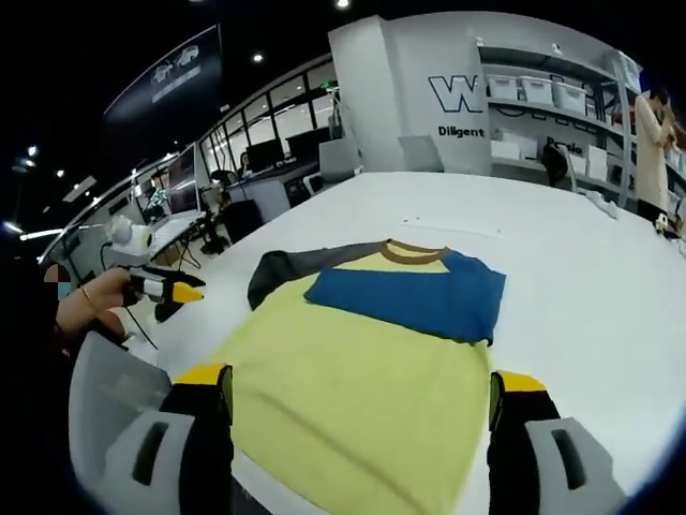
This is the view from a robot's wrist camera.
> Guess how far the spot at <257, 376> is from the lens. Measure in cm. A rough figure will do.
25 centimeters
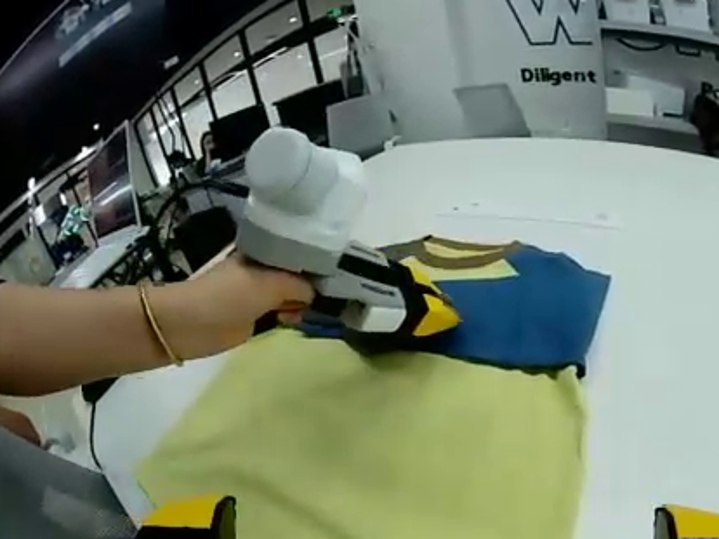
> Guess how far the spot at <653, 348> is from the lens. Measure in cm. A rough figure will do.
22 centimeters
